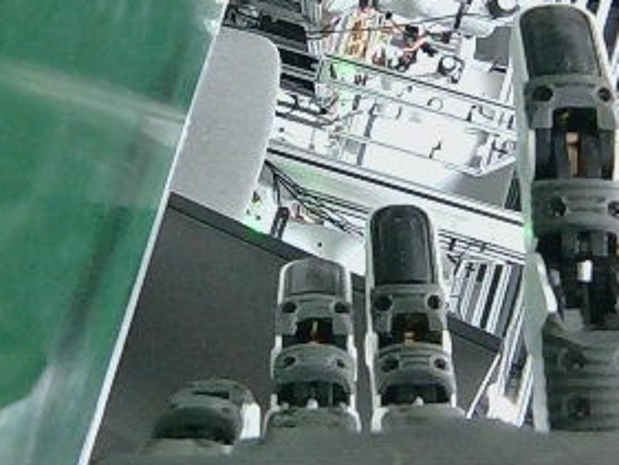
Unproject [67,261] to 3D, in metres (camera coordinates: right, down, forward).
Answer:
(-0.048, 0.006, 0.207)

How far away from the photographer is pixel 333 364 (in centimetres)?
21.6

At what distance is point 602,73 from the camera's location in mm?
200

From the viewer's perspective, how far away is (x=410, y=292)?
0.879 feet

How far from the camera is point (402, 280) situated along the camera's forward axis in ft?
0.898

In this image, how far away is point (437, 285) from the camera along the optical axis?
27.2 centimetres

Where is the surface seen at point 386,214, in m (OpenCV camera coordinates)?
(0.022, -0.005, 0.291)

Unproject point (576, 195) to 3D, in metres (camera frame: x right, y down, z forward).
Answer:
(0.049, -0.007, 0.187)

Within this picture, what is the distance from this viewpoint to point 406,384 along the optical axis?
0.755ft

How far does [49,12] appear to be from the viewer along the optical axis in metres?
0.149

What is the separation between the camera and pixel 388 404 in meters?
0.228

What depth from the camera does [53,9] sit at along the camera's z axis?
0.150 meters
